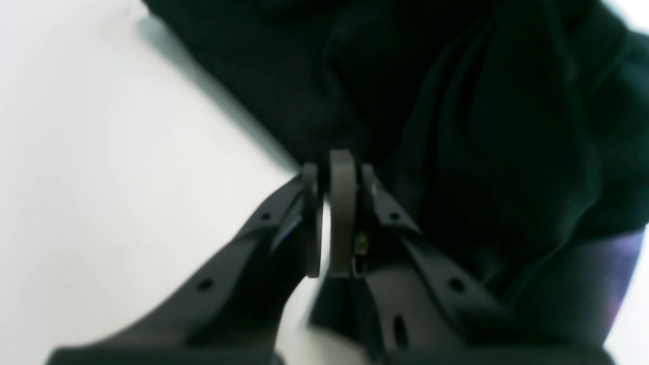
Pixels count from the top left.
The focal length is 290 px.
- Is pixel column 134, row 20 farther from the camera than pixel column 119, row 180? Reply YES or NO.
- YES
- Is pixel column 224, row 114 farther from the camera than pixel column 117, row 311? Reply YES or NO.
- YES
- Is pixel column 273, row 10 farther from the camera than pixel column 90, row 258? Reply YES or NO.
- YES
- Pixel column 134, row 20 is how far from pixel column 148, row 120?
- 2.9 inches
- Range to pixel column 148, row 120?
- 6.8 inches
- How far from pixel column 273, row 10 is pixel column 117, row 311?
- 7.4 inches
